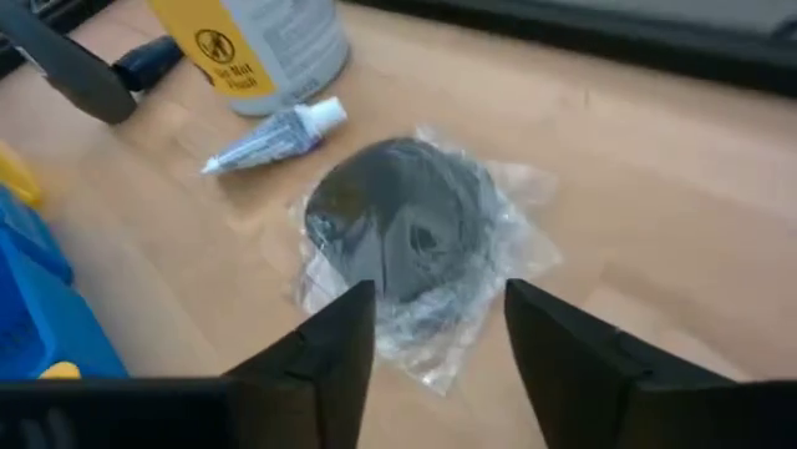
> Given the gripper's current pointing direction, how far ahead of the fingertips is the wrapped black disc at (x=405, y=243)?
Approx. 3.0 inches.
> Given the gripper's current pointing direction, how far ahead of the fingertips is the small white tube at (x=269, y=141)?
Approx. 6.2 inches.
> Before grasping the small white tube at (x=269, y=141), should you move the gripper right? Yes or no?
no
